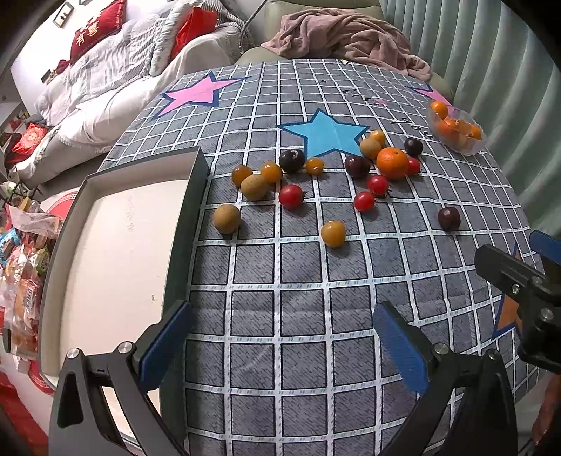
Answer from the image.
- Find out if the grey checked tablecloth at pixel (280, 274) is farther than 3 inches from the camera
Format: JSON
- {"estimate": true}
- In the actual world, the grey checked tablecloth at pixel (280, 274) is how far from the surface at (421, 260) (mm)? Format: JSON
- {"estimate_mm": 135}
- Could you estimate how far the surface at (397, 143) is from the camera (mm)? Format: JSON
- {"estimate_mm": 255}
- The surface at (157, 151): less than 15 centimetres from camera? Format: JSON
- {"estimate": false}
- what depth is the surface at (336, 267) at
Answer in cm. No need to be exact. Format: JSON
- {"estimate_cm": 18}
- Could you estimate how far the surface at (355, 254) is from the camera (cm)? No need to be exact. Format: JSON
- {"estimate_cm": 18}
